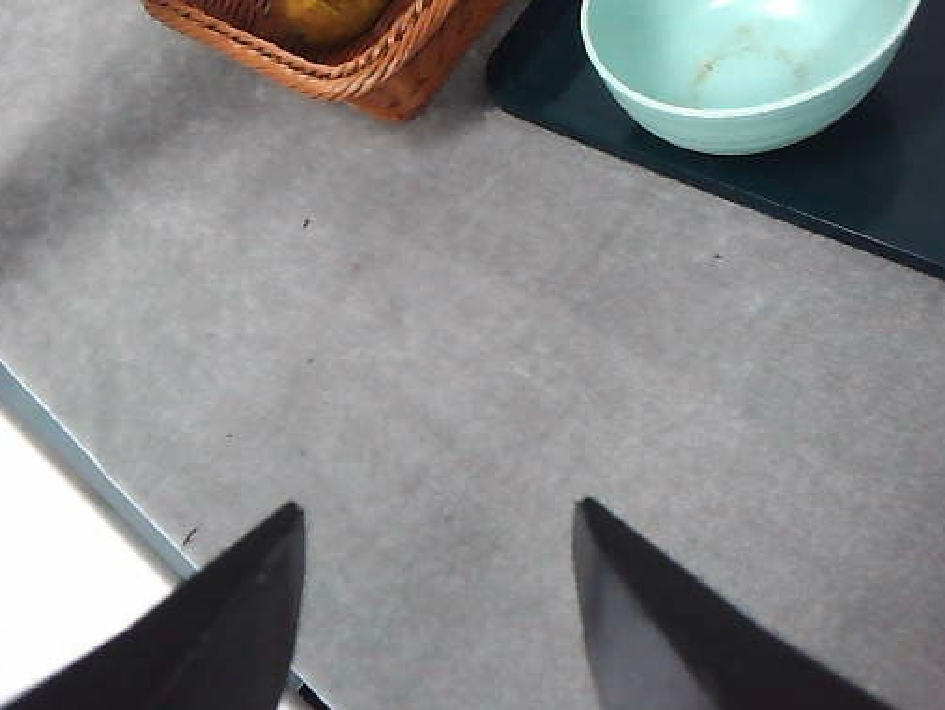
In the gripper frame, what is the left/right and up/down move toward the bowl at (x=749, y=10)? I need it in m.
It's 0.135 m right and 0.067 m up in the gripper's frame.
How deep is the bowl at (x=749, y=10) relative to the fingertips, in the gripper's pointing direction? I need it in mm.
285 mm ahead.
